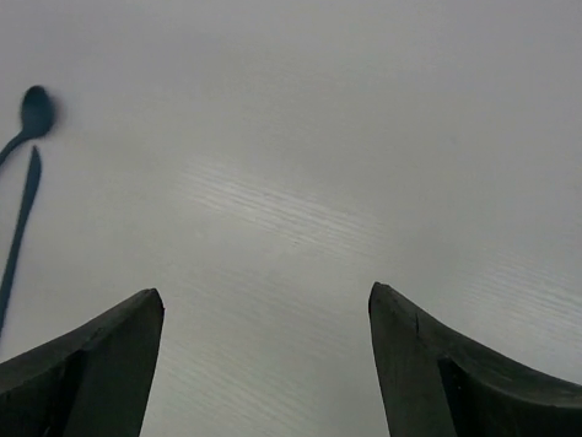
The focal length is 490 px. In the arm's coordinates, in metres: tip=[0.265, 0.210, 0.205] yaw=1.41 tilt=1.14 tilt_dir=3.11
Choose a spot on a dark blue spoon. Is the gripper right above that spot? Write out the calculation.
Dark blue spoon: pixel (38, 109)
Going straight down, the gripper lands at: (352, 326)
Offset right in the image ≈ -0.259 m
Offset up in the image ≈ 0.190 m
Image right, in the arm's axes = (cos(yaw), sin(yaw)) = (cos(1.41), sin(1.41)) = (0.160, 0.987)
Image up, in the arm's axes = (-sin(yaw), cos(yaw)) = (-0.987, 0.160)
Move = offset right * image right + offset up * image up = -0.259 * (0.160, 0.987) + 0.190 * (-0.987, 0.160) = (-0.229, -0.225) m
Goal = tip + move = (0.265, 0.210) + (-0.229, -0.225) = (0.036, -0.015) m
Length of the move = sqrt((-0.229)^2 + (-0.225)^2) = 0.321 m
Lined up (within 0.02 m)? 0.321 >= 0.02, so no
